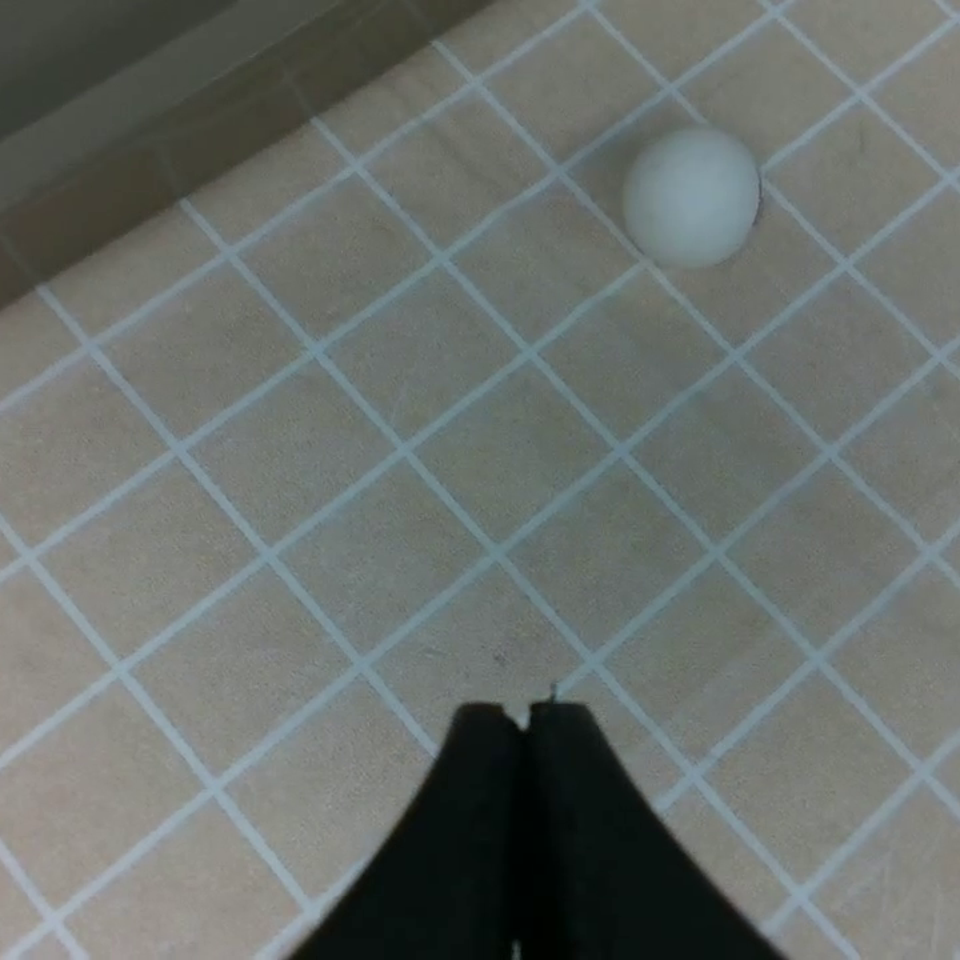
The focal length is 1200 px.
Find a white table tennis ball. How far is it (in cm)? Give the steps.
Location: (695, 184)
Edge pixels: (692, 128), (692, 268)
Size in pixels = 268 - 128 = 140 px
True size ≈ 3.9 cm
Depth = focal length · true size / size in pixels = 1200 · 3.9 / 140 = 33.4 cm
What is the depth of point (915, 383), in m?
0.360
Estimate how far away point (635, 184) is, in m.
0.343
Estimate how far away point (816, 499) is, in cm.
34.5
